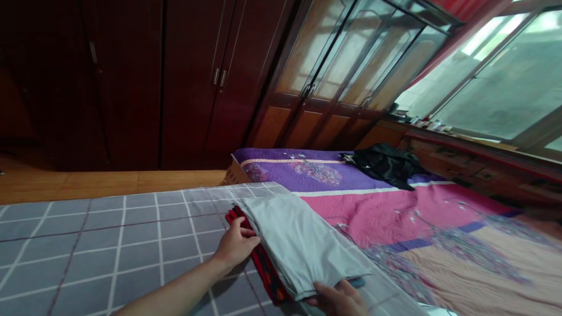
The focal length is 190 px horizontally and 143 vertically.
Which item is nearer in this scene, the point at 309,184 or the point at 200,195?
the point at 200,195

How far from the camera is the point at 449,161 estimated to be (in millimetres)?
2136

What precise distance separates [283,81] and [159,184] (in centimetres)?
146.1

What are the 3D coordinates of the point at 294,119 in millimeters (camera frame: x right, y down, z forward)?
(104, -460, 1824)

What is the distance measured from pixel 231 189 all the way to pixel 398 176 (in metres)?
1.428

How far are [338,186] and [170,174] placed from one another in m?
1.353

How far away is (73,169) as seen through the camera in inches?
44.98

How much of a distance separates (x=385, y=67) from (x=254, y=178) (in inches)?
71.16

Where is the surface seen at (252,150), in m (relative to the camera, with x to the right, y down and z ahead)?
(-0.202, -0.070, 1.317)

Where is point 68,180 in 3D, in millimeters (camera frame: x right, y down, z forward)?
(-1612, 224, 1066)

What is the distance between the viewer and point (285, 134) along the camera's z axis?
186.2 cm

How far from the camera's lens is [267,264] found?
34.7cm

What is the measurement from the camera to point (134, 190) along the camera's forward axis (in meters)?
1.181

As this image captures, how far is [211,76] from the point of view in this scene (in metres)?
1.233

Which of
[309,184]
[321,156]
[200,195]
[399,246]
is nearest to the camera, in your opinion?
[200,195]

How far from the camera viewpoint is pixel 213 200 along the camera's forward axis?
1.636 feet

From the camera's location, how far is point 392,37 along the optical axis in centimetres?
176.0

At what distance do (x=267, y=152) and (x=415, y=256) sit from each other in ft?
3.199

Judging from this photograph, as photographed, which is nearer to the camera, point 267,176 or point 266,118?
point 267,176

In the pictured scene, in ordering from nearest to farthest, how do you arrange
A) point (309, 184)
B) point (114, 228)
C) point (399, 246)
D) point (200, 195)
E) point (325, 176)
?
1. point (114, 228)
2. point (200, 195)
3. point (399, 246)
4. point (309, 184)
5. point (325, 176)

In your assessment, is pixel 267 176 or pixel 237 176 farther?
pixel 237 176

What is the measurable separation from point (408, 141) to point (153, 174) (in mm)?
2608

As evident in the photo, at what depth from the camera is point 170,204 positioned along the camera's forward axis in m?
0.429
